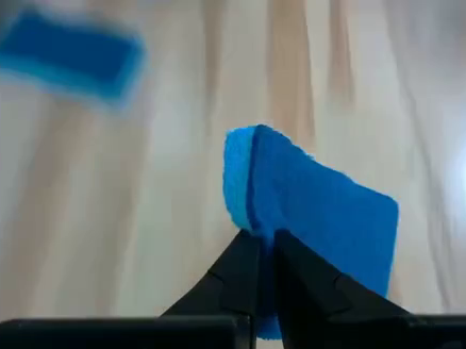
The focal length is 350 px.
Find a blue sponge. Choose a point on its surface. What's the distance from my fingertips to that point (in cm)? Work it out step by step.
Where the fingertips would meet: pixel (270, 246), depth ~ 10.9 cm
Blue sponge: pixel (75, 54), depth ~ 27.0 cm
Ahead = object depth - fingertip depth = 27.0 - 10.9 = 16.1 cm
Right of the fingertips ~ -13.9 cm
Down from the fingertips ~ -12.3 cm
Straight-line distance = sqrt(ahead**2 + right**2 + down**2) = sqrt(16.1**2 + (-13.9)**2 + (-12.3)**2) = 24.6 cm
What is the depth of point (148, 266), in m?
0.21
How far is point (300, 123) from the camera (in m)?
0.29
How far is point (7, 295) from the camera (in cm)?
19.4
